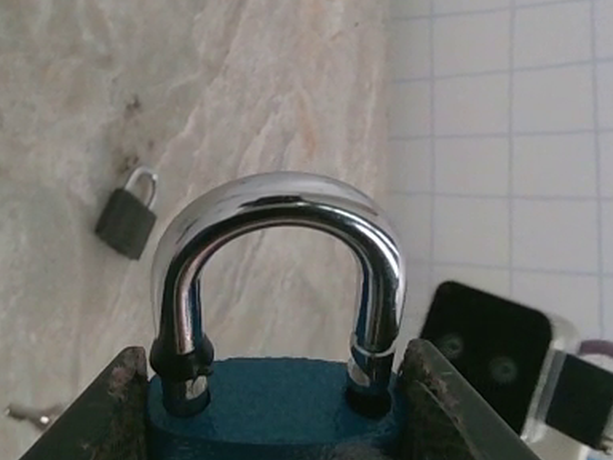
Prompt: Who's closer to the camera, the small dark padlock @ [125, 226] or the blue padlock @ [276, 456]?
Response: The blue padlock, I think.

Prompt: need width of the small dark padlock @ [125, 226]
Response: My estimate is 30 mm.

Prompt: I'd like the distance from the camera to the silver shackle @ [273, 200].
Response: The camera is 80 mm from the silver shackle @ [273, 200].

